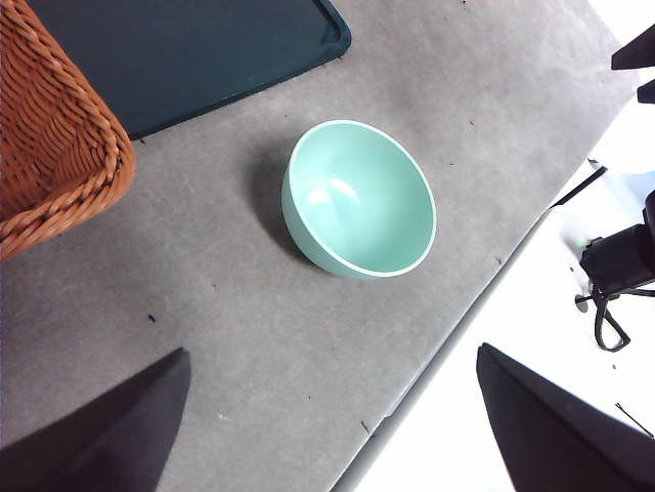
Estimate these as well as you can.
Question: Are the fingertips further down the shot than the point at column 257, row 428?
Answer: no

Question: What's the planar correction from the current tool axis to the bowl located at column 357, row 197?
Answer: 0.018 m right and 0.026 m down

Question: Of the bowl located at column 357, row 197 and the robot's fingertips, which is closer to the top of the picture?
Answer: the bowl located at column 357, row 197

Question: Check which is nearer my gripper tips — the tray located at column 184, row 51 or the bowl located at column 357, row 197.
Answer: bowl

